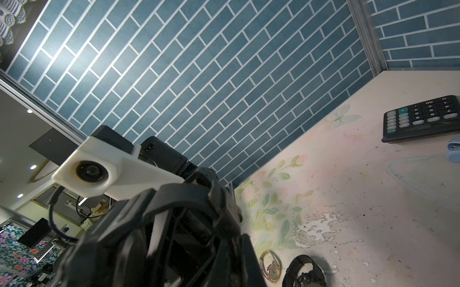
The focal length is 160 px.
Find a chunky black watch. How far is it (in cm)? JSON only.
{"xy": [315, 276], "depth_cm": 29.0}
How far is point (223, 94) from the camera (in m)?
0.61
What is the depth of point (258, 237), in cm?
46.9
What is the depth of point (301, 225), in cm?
40.7
